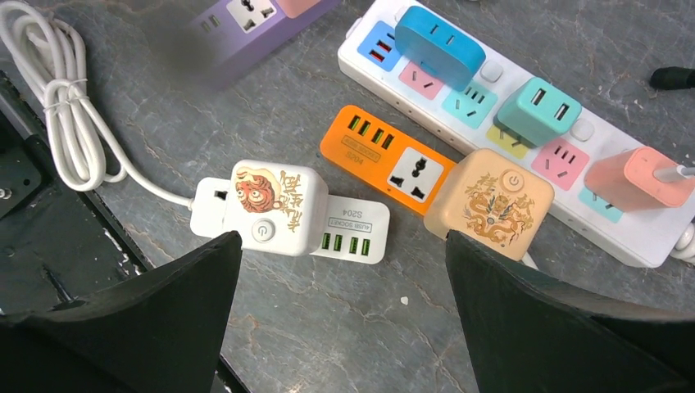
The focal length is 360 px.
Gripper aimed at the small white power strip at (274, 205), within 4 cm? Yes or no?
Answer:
No
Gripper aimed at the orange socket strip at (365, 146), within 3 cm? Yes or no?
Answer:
No
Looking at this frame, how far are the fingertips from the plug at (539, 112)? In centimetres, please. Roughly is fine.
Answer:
17 cm
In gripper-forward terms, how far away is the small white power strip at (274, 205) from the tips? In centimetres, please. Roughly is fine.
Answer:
5 cm
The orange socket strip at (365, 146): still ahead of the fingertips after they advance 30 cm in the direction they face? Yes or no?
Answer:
No
